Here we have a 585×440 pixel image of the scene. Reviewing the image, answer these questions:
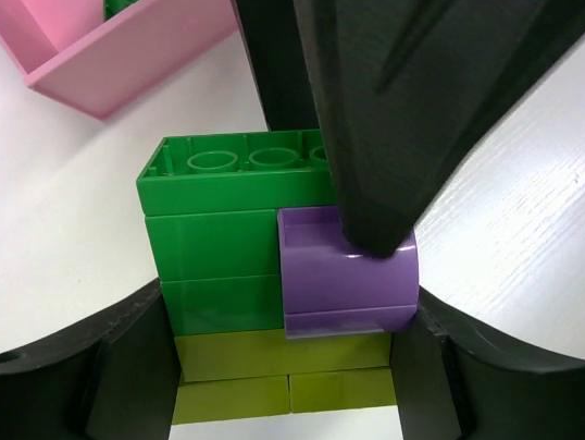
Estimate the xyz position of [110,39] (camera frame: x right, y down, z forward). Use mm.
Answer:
(-81, -80, 191)

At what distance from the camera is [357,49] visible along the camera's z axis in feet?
0.206

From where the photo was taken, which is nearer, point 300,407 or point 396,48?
point 396,48

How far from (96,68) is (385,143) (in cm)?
18.0

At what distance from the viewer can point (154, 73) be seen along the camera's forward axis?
0.819 ft

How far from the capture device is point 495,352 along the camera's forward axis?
0.245 ft

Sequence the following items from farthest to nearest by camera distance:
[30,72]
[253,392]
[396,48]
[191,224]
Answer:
[30,72] > [253,392] > [191,224] > [396,48]

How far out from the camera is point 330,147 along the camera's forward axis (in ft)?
0.259

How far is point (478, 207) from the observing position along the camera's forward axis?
26.2 cm

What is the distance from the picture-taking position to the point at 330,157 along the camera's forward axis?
3.17 inches

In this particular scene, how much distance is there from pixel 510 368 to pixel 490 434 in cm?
1.2

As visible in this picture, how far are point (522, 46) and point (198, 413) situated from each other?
13.0 cm

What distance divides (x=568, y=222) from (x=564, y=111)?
2.76 inches

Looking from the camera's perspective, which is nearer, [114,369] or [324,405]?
[114,369]

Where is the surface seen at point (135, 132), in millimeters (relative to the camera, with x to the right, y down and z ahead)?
(-95, -53, 261)

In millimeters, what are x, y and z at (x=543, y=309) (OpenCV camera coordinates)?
(159, 57, 262)

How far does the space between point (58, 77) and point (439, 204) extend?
21.5 cm

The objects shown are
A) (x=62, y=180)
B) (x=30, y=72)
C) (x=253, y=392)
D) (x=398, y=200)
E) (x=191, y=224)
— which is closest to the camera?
(x=398, y=200)

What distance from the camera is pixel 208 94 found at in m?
0.261

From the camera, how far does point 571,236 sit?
0.262m

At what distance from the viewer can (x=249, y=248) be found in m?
0.107

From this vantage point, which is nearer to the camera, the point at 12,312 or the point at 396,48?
the point at 396,48
